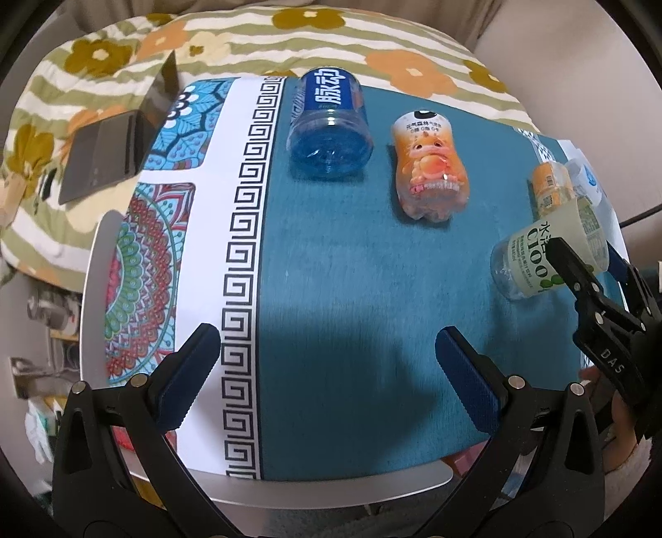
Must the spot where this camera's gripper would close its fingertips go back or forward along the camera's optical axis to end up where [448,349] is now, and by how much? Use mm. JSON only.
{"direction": "back", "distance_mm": 36}

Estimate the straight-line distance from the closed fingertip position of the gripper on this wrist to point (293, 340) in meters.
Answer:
0.051

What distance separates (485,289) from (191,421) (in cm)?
26.5

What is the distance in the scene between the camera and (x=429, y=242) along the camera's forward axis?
0.674 ft

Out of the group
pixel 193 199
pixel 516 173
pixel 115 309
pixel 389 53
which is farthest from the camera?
pixel 389 53

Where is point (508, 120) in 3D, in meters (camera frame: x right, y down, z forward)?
(0.551, -0.409, 0.559)

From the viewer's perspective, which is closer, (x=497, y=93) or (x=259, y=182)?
(x=259, y=182)

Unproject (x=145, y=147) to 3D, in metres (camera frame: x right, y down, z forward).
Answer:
(-0.378, -0.218, 0.393)

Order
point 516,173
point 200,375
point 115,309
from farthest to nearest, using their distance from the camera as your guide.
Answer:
point 516,173 → point 115,309 → point 200,375

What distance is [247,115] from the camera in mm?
226

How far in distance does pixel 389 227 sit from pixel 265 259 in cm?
10.2

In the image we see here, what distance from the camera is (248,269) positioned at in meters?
0.180

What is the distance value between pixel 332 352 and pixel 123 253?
0.183 metres

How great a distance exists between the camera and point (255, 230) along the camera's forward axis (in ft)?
0.621

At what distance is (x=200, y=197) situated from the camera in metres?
0.192

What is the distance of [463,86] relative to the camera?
612 mm

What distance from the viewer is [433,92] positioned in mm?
572

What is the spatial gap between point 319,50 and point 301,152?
0.639 m

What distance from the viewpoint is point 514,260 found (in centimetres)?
17.6

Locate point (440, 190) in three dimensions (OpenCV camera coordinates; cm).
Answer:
(7.9, -4.4, 16.6)

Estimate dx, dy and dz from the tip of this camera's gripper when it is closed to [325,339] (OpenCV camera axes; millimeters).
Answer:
(-3, 25, 40)

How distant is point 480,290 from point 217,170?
0.256 m

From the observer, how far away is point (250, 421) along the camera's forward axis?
144 millimetres

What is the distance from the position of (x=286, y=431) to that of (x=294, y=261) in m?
0.125

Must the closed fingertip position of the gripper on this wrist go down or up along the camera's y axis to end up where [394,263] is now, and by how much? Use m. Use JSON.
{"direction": "up", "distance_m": 0.027}

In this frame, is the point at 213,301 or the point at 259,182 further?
the point at 259,182

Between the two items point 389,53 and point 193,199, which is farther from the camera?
point 389,53
